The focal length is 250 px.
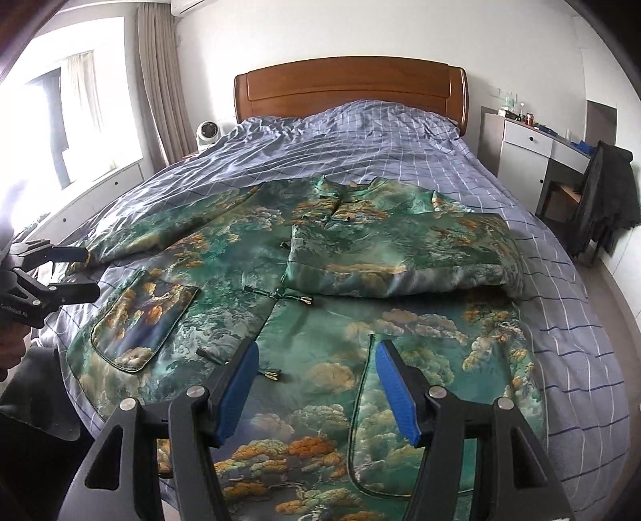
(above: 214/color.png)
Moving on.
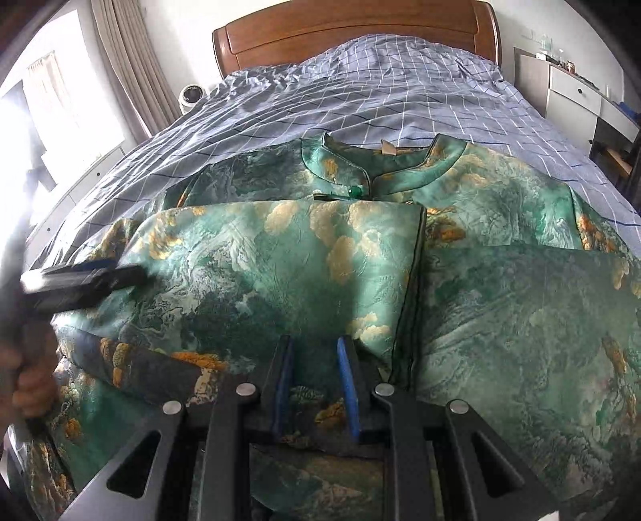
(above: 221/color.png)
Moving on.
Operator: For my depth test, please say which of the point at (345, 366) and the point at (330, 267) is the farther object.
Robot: Measured from the camera, the farther of the point at (345, 366) and the point at (330, 267) is the point at (330, 267).
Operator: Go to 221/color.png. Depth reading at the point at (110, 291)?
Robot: From the lens, the point at (110, 291) is about 148 millimetres away.
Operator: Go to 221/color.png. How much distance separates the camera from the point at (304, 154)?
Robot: Seen from the camera, the point at (304, 154) lies at a depth of 224 millimetres.
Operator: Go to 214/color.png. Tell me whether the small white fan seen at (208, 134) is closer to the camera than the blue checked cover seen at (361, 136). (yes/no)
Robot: No.
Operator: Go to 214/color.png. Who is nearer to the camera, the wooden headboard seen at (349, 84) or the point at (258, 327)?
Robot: Comparing how far the wooden headboard seen at (349, 84) and the point at (258, 327) are from the camera, the nearer is the point at (258, 327).
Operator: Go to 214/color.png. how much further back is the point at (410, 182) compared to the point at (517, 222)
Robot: The depth of the point at (410, 182) exceeds that of the point at (517, 222) by 186 millimetres.
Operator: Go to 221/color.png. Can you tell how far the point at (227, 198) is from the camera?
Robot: The picture puts the point at (227, 198) at a depth of 207 millimetres.
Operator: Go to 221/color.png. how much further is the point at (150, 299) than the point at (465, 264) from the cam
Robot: The point at (150, 299) is more remote from the camera than the point at (465, 264) by 27 millimetres.
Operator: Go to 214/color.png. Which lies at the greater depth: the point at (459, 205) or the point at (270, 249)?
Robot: For the point at (459, 205) versus the point at (270, 249), the deeper object is the point at (459, 205).
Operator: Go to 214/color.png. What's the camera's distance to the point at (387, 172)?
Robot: The camera sees the point at (387, 172) at a depth of 634 millimetres.
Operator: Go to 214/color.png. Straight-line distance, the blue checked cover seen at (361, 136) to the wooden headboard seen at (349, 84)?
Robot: A string stretched from the blue checked cover seen at (361, 136) to the wooden headboard seen at (349, 84) would measure 632 millimetres.
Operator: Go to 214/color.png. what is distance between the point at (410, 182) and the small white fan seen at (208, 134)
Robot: The point at (410, 182) and the small white fan seen at (208, 134) sit about 2028 millimetres from each other.
